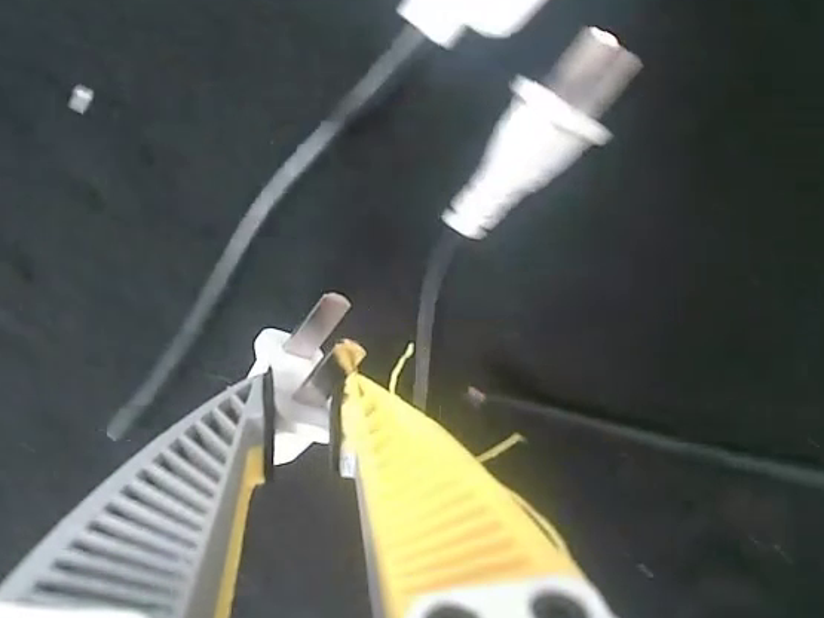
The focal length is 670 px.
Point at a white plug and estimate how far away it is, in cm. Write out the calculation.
Pixel: (548, 125)
Endpoints: (512, 103), (563, 169)
Size in the image = √((563 − 512)² + (169 − 103)²) = 83 px
Real size ≈ 1.8 cm
Depth = focal length × real size / size in the image = 670 × 1.8 / 83 = 14.5 cm
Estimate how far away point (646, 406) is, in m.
0.183
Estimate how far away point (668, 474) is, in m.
0.191
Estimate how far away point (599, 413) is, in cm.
18.4
